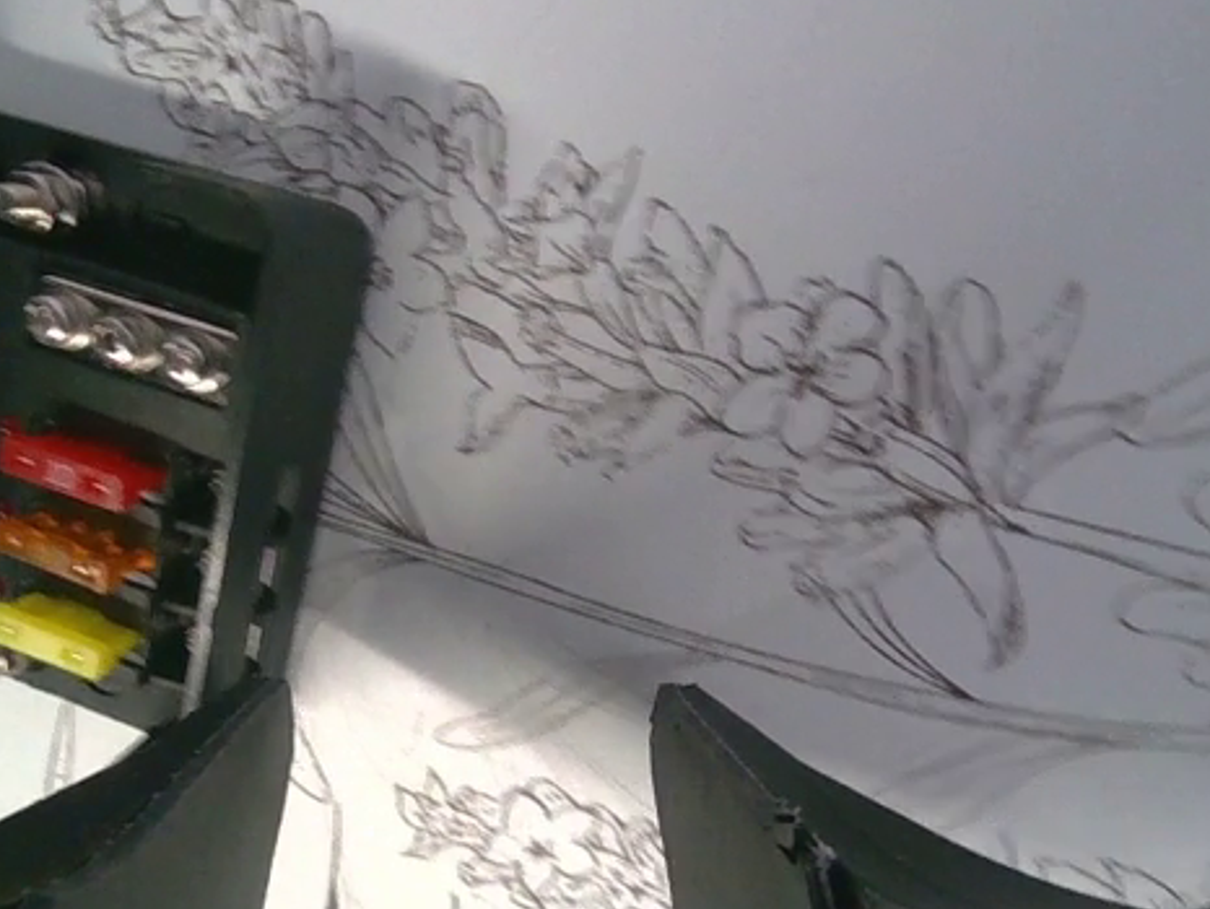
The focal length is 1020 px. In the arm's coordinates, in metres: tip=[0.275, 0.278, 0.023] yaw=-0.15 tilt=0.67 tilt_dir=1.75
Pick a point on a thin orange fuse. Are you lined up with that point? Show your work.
Thin orange fuse: at (76, 551)
Going straight down, the gripper lands at: (474, 672)
Error right in the picture ~ -0.048 m
Error up in the picture ~ 0.024 m
Picture right, in the arm's axes = (cos(yaw), sin(yaw)) = (cos(-0.15), sin(-0.15)) = (0.989, -0.149)
Picture up, in the arm's axes = (-sin(yaw), cos(yaw)) = (0.149, 0.989)
Move = error right * picture right + error up * picture up = -0.048 * (0.989, -0.149) + 0.024 * (0.149, 0.989) = (-0.044, 0.031) m
New position = tip + move = (0.275, 0.278) + (-0.044, 0.031) = (0.231, 0.309) m
Length of the move = sqrt((-0.044)**2 + 0.031**2) = 0.054 m
Lined up (within 0.02 m)? 0.054 >= 0.02, so no
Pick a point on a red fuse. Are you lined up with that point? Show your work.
Red fuse: at (81, 471)
Going straight down, the gripper lands at: (474, 672)
Error right in the picture ~ -0.046 m
Error up in the picture ~ 0.036 m
Picture right, in the arm's axes = (cos(yaw), sin(yaw)) = (cos(-0.15), sin(-0.15)) = (0.989, -0.149)
Picture up, in the arm's axes = (-sin(yaw), cos(yaw)) = (0.149, 0.989)
Move = error right * picture right + error up * picture up = -0.046 * (0.989, -0.149) + 0.036 * (0.149, 0.989) = (-0.040, 0.042) m
New position = tip + move = (0.275, 0.278) + (-0.040, 0.042) = (0.235, 0.320) m
Length of the move = sqrt((-0.040)**2 + 0.042**2) = 0.058 m
Lined up (within 0.02 m)? 0.058 >= 0.02, so no
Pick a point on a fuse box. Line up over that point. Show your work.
Fuse box: at (37, 357)
Going straight down, the gripper lands at: (474, 672)
Error right in the picture ~ -0.054 m
Error up in the picture ~ 0.050 m
Picture right, in the arm's axes = (cos(yaw), sin(yaw)) = (cos(-0.15), sin(-0.15)) = (0.989, -0.149)
Picture up, in the arm's axes = (-sin(yaw), cos(yaw)) = (0.149, 0.989)
Move = error right * picture right + error up * picture up = -0.054 * (0.989, -0.149) + 0.050 * (0.149, 0.989) = (-0.046, 0.057) m
New position = tip + move = (0.275, 0.278) + (-0.046, 0.057) = (0.229, 0.335) m
Length of the move = sqrt((-0.046)**2 + 0.057**2) = 0.073 m
Lined up before the move (within 0.02 m)? 0.073 >= 0.02, so no
